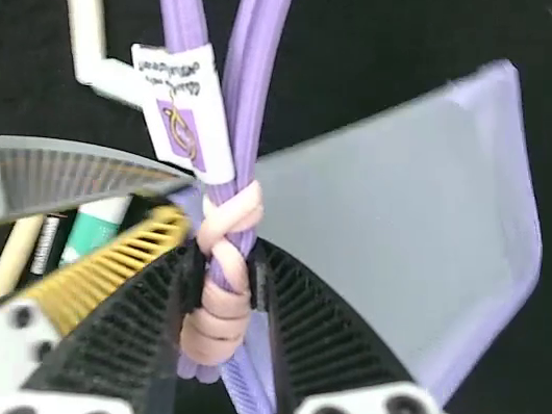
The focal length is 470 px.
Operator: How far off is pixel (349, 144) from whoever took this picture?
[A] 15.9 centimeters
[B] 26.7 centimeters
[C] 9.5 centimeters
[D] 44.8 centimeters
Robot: B
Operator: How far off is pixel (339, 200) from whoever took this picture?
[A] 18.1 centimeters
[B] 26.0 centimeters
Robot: B
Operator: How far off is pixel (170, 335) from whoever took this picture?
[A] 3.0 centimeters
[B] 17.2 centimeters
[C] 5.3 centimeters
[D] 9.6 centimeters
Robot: D
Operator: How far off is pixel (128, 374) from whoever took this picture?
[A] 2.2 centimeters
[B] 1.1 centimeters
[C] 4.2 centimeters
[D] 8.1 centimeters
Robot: D
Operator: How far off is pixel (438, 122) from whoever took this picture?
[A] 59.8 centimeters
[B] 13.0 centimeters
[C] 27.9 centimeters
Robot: C
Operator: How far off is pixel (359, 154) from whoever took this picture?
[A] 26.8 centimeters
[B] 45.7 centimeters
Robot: A
